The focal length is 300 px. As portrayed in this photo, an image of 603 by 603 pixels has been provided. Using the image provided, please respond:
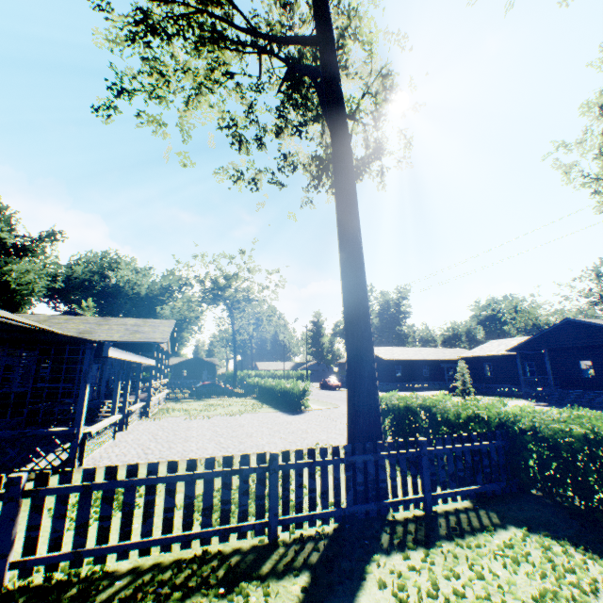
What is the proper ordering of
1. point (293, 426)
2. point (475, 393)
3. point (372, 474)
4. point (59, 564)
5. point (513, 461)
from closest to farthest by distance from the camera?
1. point (59, 564)
2. point (372, 474)
3. point (513, 461)
4. point (293, 426)
5. point (475, 393)

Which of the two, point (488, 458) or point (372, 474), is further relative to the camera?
point (488, 458)

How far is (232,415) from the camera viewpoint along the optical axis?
1845 centimetres

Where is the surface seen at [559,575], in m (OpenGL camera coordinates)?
(3.34, -3.54, -3.90)

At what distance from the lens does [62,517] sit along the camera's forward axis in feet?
13.4

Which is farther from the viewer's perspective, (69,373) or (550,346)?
(550,346)

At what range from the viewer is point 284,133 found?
1081 centimetres

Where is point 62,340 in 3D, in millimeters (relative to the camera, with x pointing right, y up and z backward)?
(-6808, -1115, -8594)

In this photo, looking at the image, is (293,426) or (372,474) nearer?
(372,474)

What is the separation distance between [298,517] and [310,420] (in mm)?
12078

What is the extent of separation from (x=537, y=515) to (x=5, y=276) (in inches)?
2200

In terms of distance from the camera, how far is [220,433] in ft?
43.4

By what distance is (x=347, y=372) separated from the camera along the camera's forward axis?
6.60 metres

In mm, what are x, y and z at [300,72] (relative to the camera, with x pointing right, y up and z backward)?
(-51, 8299, -10906)

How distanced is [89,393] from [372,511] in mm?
20245

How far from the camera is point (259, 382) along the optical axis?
3372cm

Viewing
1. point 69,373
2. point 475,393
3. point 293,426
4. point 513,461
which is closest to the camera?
point 513,461

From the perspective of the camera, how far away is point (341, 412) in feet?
64.2

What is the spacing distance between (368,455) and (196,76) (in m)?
17.5

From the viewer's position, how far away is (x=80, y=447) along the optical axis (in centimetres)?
873

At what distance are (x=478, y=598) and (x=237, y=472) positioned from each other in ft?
11.3

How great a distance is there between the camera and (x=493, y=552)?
440 cm

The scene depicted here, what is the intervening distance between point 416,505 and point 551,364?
109ft
